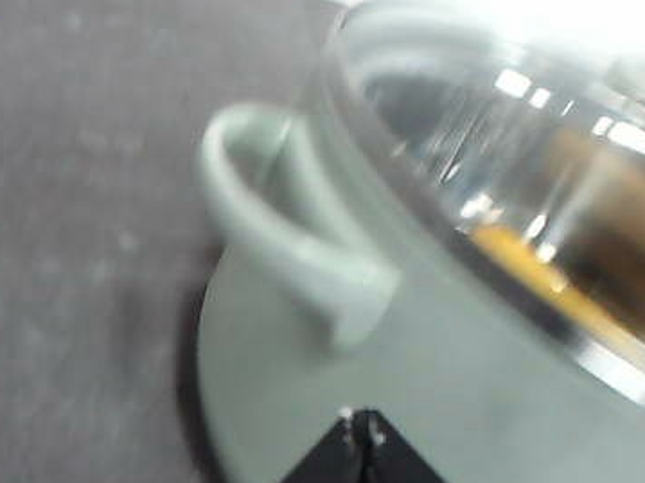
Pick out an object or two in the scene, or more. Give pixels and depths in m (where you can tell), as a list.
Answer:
- steamer (457, 383): 0.191 m
- yellow-orange corn (547, 275)
- handle (290, 255): 0.192 m

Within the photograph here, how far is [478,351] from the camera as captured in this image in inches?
7.32

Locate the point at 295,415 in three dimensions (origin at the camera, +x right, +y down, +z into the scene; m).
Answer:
(-0.008, 0.050, 0.231)

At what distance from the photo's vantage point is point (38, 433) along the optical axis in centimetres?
26.7

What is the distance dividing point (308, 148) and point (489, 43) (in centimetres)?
14.3

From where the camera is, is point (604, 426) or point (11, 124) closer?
point (604, 426)

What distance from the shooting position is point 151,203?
394mm

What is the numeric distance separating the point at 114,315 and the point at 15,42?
0.721 ft

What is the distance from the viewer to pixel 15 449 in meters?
0.259

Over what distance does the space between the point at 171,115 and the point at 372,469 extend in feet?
1.279

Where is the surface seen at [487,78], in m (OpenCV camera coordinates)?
(0.070, -0.069, 0.344)

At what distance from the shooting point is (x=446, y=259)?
187 millimetres

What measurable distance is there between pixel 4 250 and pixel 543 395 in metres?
0.232

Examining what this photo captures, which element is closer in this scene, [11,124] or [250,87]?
[11,124]

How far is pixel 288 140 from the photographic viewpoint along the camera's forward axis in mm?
237

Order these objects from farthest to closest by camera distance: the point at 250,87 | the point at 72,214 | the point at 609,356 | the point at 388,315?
the point at 250,87 → the point at 72,214 → the point at 388,315 → the point at 609,356

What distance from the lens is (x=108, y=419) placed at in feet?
0.926

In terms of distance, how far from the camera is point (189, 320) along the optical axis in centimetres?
33.8
